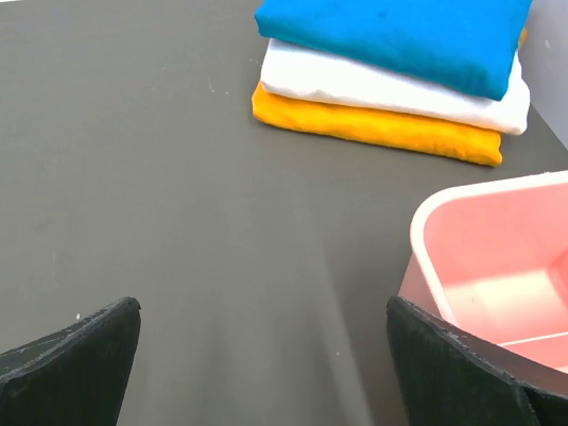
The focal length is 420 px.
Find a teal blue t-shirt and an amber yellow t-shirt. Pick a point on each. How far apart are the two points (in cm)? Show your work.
Teal blue t-shirt: at (400, 29), depth ≈ 24.9 cm
Amber yellow t-shirt: at (379, 128), depth ≈ 29.3 cm
Gap across the image ≈ 4.7 cm
Depth gap = 29.3 - 24.9 = 4.4 cm
Distance = √(gap across the image² + depth gap²) = √(4.7² + 4.4²) = 6.4 cm
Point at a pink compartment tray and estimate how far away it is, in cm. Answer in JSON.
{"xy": [506, 257], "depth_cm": 22.7}
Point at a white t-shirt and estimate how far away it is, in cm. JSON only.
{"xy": [379, 85], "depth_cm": 27.2}
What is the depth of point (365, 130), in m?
0.297
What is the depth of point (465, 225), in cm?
19.3
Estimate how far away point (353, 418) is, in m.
0.207
